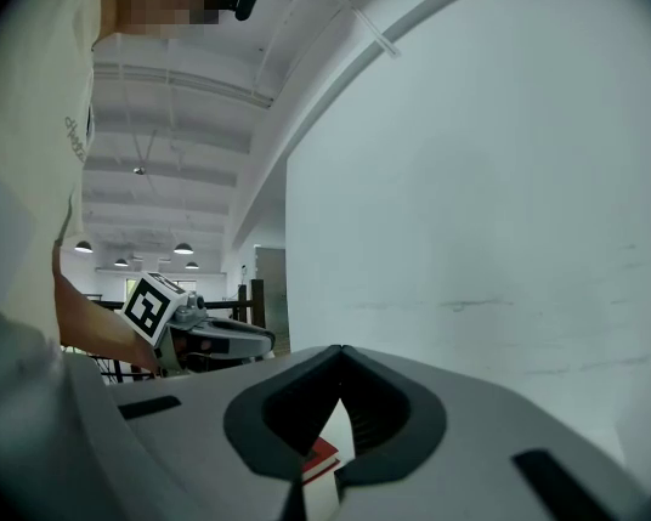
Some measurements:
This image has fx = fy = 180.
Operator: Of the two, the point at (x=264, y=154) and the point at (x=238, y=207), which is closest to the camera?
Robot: The point at (x=264, y=154) is in front.
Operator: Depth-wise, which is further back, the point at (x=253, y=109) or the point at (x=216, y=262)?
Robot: The point at (x=216, y=262) is further away.
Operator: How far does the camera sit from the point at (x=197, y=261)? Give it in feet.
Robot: It's roughly 15.9 feet from the lens.
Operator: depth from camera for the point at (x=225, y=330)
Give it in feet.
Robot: It's roughly 0.7 feet from the lens.
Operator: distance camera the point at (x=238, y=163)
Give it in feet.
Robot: It's roughly 10.4 feet from the lens.
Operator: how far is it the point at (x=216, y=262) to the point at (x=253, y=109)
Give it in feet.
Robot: ~14.4 feet
